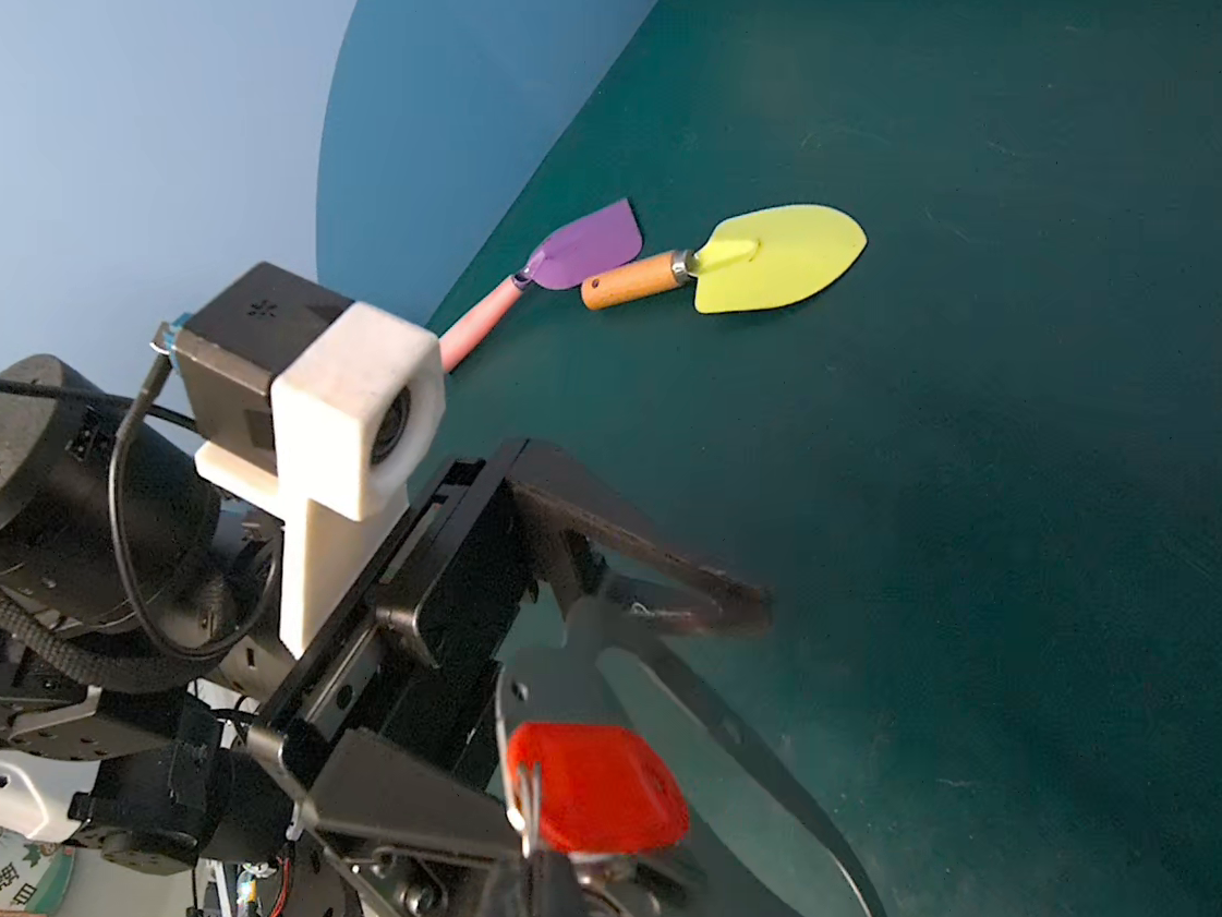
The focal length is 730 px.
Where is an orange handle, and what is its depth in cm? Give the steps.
Pixel: (657, 273)
Edge pixels: (583, 295), (684, 266)
Size in the image = √((684 − 583)² + (295 − 266)²) = 105 px
True size ≈ 7.5 cm
Depth = focal length × true size ÷ size in the image = 730 × 7.5 ÷ 105 = 52.1 cm
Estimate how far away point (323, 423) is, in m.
0.146
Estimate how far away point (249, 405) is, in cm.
15.7
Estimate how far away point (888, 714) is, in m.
0.302
